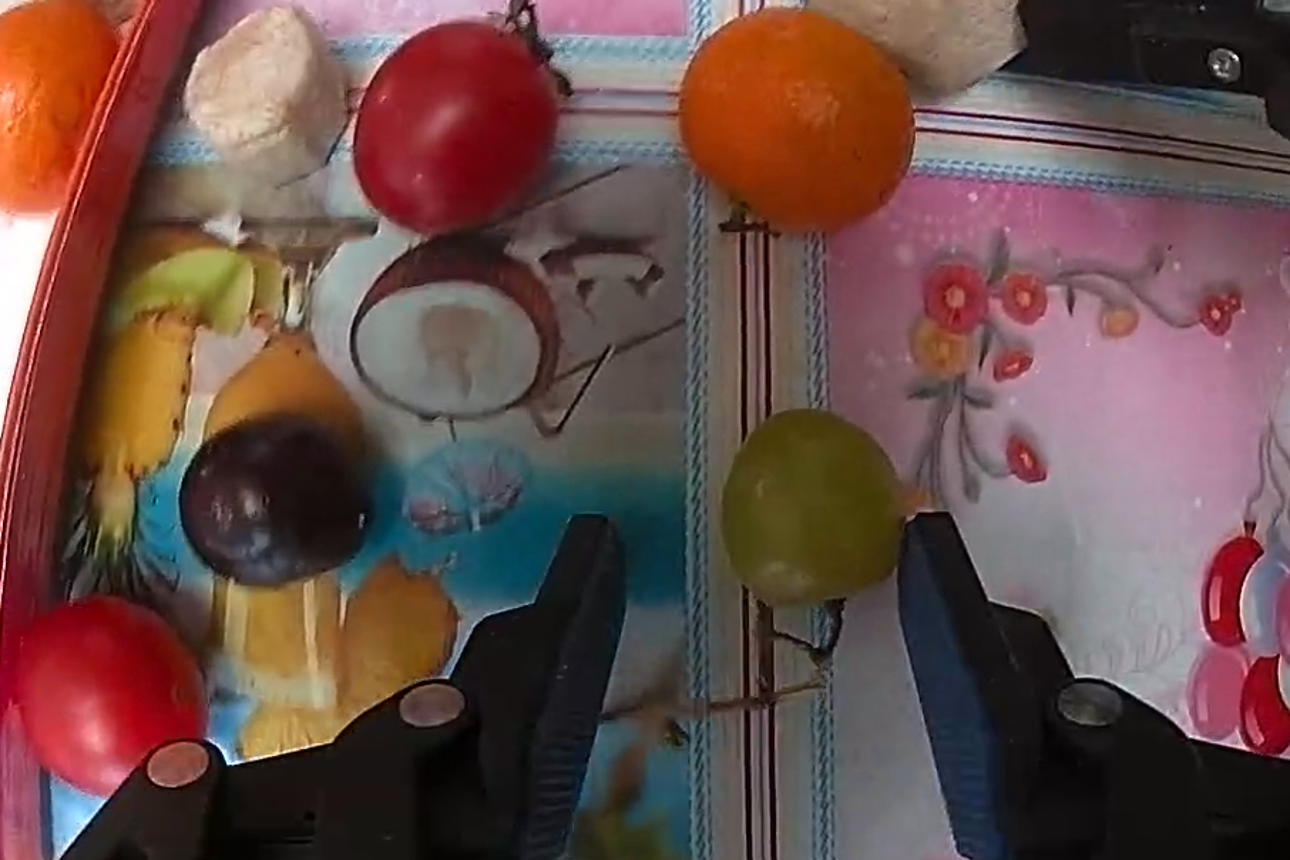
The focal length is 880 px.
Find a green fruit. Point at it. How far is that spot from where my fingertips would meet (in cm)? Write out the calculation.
Where the fingertips would meet: at (756, 538), depth: about 13.1 cm
Green fruit: at (813, 510), depth: about 11.5 cm
Forward = object depth - fingertip depth = 11.5 - 13.1 = -1.6 cm
Right of the fingertips: about 0.8 cm
Down from the fingertips: about -0.8 cm
Total distance = sqrt(forward^2 + right^2 + down^2) = sqrt((-1.6)^2 + 0.8^2 + (-0.8)^2) = 2.0 cm
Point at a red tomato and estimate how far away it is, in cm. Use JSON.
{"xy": [101, 678], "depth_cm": 8.8}
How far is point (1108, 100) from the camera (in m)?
0.162
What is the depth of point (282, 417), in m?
0.110
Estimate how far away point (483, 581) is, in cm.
12.4
